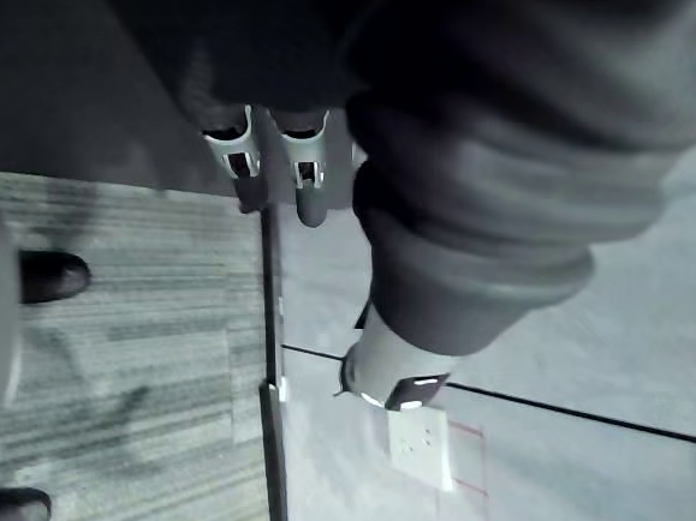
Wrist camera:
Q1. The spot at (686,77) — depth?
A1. Along the camera's viewing axis, the spot at (686,77) is 0.036 metres out.

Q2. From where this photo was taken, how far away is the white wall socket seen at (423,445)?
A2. The distance from the camera to the white wall socket seen at (423,445) is 0.403 metres.

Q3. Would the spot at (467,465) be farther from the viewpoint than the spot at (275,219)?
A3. no

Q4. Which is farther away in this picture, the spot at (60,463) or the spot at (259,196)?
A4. Checking the spot at (60,463) against the spot at (259,196), the farther from the camera turns out to be the spot at (60,463).

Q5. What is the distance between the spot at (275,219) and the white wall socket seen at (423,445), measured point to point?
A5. Straight-line distance, the spot at (275,219) to the white wall socket seen at (423,445): 0.460 metres.

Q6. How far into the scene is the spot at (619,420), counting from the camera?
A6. The camera is separated from the spot at (619,420) by 0.259 metres.

